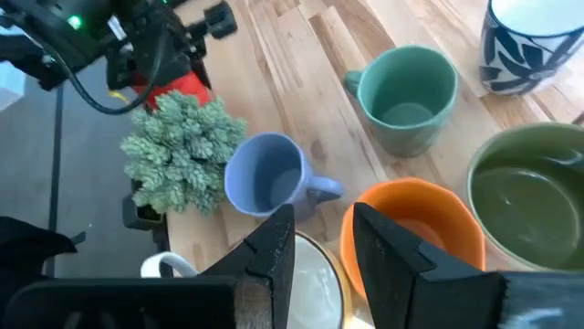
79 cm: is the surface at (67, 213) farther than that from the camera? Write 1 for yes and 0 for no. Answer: 1
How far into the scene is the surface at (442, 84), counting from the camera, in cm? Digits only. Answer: 29
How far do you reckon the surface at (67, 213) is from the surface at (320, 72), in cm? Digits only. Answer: 200
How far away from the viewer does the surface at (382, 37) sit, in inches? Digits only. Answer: 16
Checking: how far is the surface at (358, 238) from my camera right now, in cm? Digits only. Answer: 10
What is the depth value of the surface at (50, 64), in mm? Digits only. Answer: 654
